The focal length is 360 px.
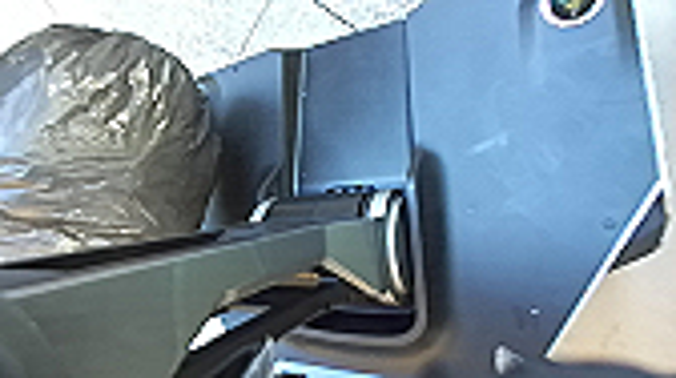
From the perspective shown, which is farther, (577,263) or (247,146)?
(247,146)

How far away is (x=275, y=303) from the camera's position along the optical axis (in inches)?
11.47

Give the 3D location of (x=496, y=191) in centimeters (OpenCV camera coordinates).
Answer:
(17.2, 0.2, 39.2)

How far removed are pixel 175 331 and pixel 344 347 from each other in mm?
326

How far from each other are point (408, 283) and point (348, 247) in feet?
0.347

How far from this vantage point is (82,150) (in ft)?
1.084

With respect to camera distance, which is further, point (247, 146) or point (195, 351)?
point (247, 146)

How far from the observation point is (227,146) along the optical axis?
22.56 inches

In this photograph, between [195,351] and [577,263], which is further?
[577,263]

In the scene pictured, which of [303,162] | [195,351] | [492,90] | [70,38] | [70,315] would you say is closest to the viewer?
[70,315]

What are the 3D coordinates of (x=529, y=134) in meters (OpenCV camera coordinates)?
(0.204, -0.058, 0.386)

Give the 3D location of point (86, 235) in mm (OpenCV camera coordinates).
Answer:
(-227, 42, 330)

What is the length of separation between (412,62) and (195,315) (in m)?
0.385

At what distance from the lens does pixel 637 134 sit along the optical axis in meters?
0.344

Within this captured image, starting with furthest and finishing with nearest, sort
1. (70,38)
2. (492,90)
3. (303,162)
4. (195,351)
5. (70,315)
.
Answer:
(303,162)
(492,90)
(70,38)
(195,351)
(70,315)

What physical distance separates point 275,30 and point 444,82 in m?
0.564

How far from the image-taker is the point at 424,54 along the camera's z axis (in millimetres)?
443

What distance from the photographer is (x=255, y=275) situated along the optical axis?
0.705ft

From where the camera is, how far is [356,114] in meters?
0.515

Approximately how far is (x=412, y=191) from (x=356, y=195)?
2.47 inches

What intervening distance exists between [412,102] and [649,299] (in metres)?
0.484

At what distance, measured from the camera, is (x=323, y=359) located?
47.1cm

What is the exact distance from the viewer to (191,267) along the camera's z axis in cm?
17.4
